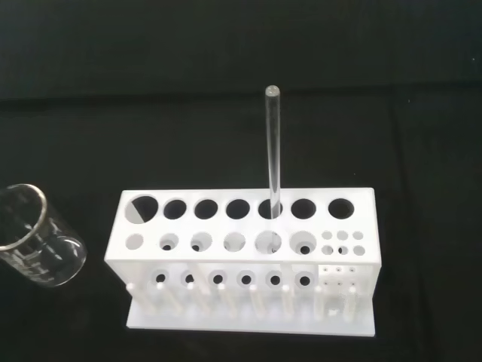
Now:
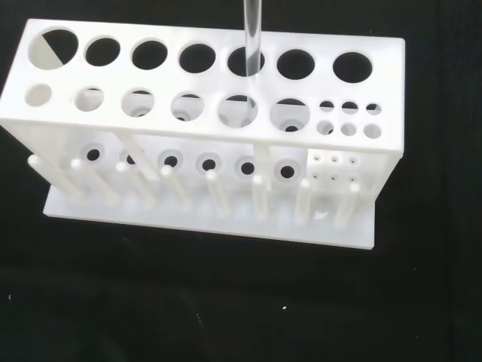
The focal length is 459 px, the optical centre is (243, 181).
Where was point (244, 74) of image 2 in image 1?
[270, 217]
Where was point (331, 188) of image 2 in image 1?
[338, 291]
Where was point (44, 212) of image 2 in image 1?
[127, 325]
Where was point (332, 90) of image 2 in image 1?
[329, 224]
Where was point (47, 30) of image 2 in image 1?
[136, 197]
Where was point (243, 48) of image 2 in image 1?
[268, 200]
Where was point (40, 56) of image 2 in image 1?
[131, 215]
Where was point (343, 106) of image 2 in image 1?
[338, 235]
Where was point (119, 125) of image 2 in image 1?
[190, 258]
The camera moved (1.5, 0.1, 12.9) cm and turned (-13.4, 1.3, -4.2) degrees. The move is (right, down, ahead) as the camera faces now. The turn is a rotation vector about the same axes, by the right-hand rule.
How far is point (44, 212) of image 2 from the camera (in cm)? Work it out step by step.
In image 1: (127, 325)
Lens distortion: small
Without the rotation = (127, 325) rotated by (13.4, -1.3, 4.2) degrees = (115, 205)
Shift in x = 115 - 44 = 71 px
Pixels from centre = 115 - 243 = -128 px
Depth = (focal length * move right - pixels from centre * move ahead) / shift = (459 * 1.5 - (-128) * 12.9) / 71 = (688.5 - (-1651.2)) / 71 = 2339.7 / 71 = 33.0 cm
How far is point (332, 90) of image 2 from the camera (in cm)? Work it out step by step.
In image 1: (329, 224)
Lens distortion: small
Without the rotation = (329, 224) rotated by (13.4, -1.3, 4.2) degrees = (319, 122)
Shift in y = 122 - 90 = 32 px
Pixels from centre = 122 - 181 = -59 px
Depth = (focal length * move down - pixels from centre * move ahead) / shift = (459 * 0.1 - (-59) * 12.9) / 32 = (45.9 - (-761.1)) / 32 = 807 / 32 = 25.2 cm
